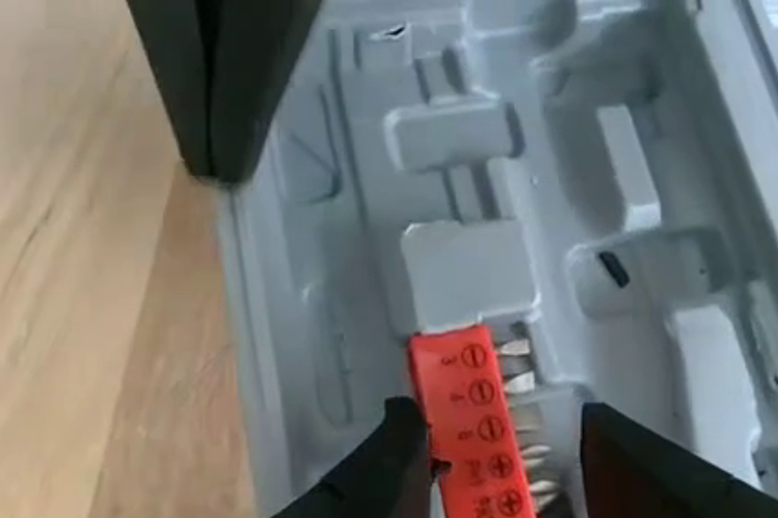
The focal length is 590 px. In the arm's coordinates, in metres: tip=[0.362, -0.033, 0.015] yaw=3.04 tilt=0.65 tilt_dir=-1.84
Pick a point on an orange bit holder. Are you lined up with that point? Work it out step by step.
Orange bit holder: pixel (480, 454)
Spot straight below the gripper: (509, 434)
Offset right in the image ≈ -0.006 m
Offset up in the image ≈ -0.004 m
Image right, in the arm's axes = (cos(yaw), sin(yaw)) = (cos(3.04), sin(3.04)) = (-0.995, 0.101)
Image up, in the arm's axes = (-sin(yaw), cos(yaw)) = (-0.101, -0.995)
Move = offset right × image right + offset up × image up = -0.006 × (-0.995, 0.101) + (-0.004) × (-0.101, -0.995) = (0.006, 0.003) m
Goal = tip + move = (0.362, -0.033) + (0.006, 0.003) = (0.368, -0.030) m
Length of the move = √(0.006² + 0.003²) = 0.007 m
Lined up (within 0.02 m)? 0.007 < 0.02, so yes
